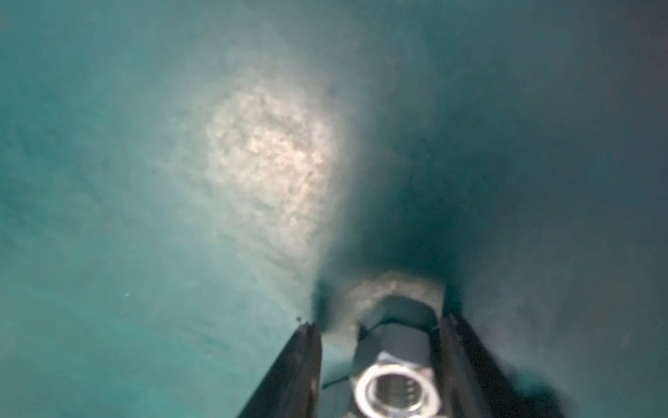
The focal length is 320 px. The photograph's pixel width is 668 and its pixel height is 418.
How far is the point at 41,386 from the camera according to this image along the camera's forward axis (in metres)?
0.14

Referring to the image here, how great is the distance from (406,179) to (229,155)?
0.04m

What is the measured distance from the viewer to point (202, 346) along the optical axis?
113mm

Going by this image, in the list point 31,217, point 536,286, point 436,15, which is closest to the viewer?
point 436,15

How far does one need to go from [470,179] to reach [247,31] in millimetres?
59

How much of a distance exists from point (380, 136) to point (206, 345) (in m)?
0.08

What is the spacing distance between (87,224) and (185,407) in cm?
6.8

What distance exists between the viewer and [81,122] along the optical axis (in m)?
0.09

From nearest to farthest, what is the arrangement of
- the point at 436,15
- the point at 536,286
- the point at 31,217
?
the point at 436,15 → the point at 536,286 → the point at 31,217

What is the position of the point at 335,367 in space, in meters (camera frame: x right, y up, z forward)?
(0.001, -0.045, 0.106)

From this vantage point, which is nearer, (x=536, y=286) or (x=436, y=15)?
(x=436, y=15)

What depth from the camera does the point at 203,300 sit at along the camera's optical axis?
10.4 centimetres

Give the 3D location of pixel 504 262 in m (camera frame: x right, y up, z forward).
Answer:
(0.044, -0.013, 0.080)

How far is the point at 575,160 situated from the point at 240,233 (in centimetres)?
8.4

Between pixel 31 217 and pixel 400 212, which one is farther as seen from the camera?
pixel 31 217

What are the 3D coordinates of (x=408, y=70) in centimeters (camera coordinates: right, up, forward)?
(1.6, 2.8, 6.6)

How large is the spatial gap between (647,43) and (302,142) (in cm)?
7.5

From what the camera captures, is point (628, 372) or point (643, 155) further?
point (628, 372)

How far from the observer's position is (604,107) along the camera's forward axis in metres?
0.06

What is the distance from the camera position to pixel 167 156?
0.09 metres

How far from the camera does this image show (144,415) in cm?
13.3

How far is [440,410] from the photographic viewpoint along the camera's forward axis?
9.3cm

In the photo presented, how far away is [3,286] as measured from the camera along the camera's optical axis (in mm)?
117
